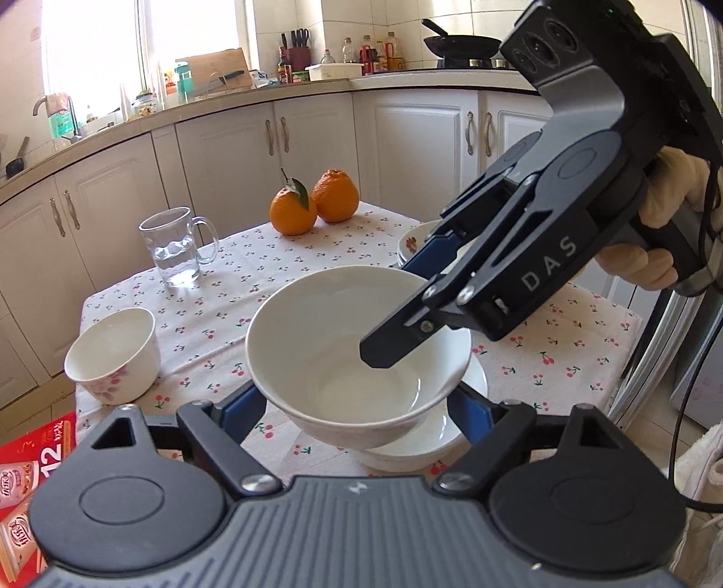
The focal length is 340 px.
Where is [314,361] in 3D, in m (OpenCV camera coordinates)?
(-0.024, 0.031, 0.182)

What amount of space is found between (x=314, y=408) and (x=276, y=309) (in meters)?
0.054

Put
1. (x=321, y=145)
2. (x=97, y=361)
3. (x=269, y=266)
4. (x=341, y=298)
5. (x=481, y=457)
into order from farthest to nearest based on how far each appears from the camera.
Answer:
1. (x=321, y=145)
2. (x=269, y=266)
3. (x=97, y=361)
4. (x=341, y=298)
5. (x=481, y=457)

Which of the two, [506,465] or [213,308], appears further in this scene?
[213,308]

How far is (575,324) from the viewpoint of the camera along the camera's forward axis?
0.305 meters

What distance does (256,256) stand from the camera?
485mm

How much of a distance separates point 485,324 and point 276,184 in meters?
1.285

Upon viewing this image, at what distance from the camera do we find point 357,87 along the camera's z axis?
1141mm

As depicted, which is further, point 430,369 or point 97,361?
point 97,361

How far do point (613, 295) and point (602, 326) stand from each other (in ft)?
2.246

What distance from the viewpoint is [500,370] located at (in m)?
0.270

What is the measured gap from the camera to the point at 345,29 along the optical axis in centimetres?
125.6

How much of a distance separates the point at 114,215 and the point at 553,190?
120.4cm

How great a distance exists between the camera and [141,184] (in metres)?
0.900

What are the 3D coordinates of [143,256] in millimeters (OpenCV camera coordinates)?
(-756, -168, 1008)

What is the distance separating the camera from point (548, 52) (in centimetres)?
9.8

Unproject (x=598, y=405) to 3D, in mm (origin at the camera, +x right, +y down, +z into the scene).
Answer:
(199, 84, 218)

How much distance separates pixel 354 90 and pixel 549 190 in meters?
1.365

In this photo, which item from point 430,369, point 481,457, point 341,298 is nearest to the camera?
point 481,457

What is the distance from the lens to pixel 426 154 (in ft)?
3.631

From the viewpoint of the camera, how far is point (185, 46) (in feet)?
3.679

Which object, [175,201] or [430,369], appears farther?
[175,201]

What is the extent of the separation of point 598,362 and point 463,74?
0.907 meters
